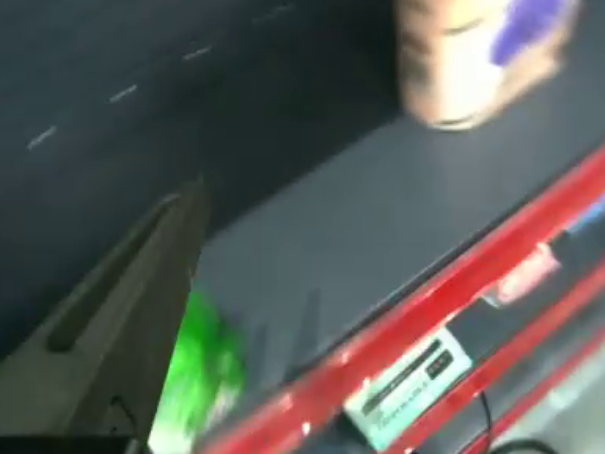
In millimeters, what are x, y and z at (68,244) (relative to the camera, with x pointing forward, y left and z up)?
(463, 194, -14)

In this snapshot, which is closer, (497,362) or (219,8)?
(219,8)

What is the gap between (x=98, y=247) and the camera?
0.452 meters

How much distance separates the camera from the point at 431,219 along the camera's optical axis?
14.96 inches

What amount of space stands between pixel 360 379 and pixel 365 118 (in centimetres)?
22.4

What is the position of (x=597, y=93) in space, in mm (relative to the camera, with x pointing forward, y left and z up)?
(396, -244, 111)

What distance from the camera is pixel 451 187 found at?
38.9 centimetres

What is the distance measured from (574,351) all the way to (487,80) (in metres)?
0.891

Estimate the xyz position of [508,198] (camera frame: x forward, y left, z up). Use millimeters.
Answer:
(371, -155, 21)

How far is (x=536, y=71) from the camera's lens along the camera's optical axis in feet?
1.318

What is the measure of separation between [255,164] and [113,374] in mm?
378

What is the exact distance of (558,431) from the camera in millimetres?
1057

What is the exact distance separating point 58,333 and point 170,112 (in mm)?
447

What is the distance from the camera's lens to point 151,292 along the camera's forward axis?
9.8cm

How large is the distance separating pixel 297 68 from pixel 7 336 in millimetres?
331

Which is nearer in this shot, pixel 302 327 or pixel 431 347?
pixel 302 327

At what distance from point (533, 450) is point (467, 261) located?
903 millimetres

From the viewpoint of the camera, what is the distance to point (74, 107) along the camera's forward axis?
479 millimetres

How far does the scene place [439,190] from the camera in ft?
1.285

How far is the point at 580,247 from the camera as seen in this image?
76.9cm

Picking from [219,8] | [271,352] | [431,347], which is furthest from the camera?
[431,347]

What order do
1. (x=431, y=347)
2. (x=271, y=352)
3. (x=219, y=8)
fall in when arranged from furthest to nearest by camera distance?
1. (x=431, y=347)
2. (x=219, y=8)
3. (x=271, y=352)

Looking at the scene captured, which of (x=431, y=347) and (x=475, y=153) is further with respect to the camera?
(x=431, y=347)
